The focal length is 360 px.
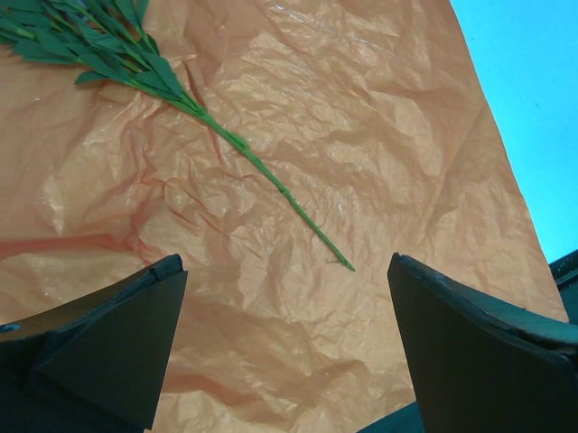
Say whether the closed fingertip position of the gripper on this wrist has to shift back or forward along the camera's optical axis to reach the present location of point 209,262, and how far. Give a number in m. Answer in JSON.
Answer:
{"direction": "forward", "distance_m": 0.179}

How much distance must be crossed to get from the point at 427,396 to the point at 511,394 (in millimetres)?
46

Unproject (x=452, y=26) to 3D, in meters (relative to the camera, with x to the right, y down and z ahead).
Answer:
(0.165, -0.201, 0.360)

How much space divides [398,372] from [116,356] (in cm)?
32.0

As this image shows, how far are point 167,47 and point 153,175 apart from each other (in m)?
0.117

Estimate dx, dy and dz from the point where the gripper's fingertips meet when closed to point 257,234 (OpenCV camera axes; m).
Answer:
(-0.031, -0.005, 0.186)

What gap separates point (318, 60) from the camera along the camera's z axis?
338 millimetres

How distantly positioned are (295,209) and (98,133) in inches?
7.38

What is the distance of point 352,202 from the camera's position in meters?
0.350

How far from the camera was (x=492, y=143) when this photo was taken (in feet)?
1.215

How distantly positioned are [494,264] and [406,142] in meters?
0.159

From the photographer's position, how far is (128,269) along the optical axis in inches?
11.43

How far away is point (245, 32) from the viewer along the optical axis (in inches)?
12.72

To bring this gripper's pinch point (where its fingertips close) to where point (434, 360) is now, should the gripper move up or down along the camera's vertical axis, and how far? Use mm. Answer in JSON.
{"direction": "down", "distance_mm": 24}

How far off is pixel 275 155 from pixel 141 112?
0.411 ft

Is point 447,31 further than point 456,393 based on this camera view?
Yes

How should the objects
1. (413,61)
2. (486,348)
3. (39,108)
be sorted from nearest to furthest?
(486,348), (39,108), (413,61)

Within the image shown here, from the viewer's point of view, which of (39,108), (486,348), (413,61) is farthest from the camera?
(413,61)

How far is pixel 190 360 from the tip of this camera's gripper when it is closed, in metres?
0.195

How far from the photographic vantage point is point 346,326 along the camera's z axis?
1.144ft

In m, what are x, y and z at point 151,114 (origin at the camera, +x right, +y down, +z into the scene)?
(-0.126, -0.097, 0.316)

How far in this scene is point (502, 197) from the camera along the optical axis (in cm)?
37.1

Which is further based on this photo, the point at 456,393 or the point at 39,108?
the point at 39,108

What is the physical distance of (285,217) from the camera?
340mm

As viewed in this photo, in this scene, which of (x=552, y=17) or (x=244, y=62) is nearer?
(x=244, y=62)

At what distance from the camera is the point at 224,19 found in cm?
32.1

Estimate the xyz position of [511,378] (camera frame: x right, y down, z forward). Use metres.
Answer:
(0.043, 0.030, 0.068)
